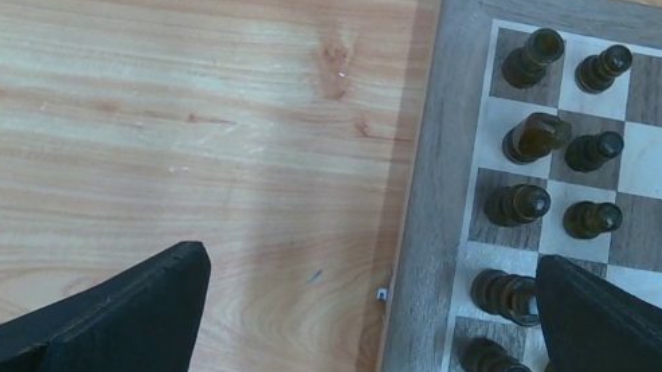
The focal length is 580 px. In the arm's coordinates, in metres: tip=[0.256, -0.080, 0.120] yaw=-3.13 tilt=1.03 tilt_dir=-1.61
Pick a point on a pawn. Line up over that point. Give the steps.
Pawn: pixel (599, 70)
Spot straight below the gripper: (351, 270)
Error right in the picture ≈ 0.095 m
Error up in the picture ≈ 0.079 m
Picture right, in the arm's axes = (cos(yaw), sin(yaw)) = (cos(-3.13), sin(-3.13)) = (-1.000, -0.012)
Picture up, in the arm's axes = (-sin(yaw), cos(yaw)) = (0.012, -1.000)
Move = error right × picture right + error up × picture up = 0.095 × (-1.000, -0.012) + 0.079 × (0.012, -1.000) = (-0.094, -0.080) m
Target = tip + move = (0.256, -0.080) + (-0.094, -0.080) = (0.162, -0.160) m
Distance to move = √((-0.094)² + (-0.080)²) = 0.123 m
Lined up before moving (within 0.02 m)? 0.123 ≥ 0.02, so no
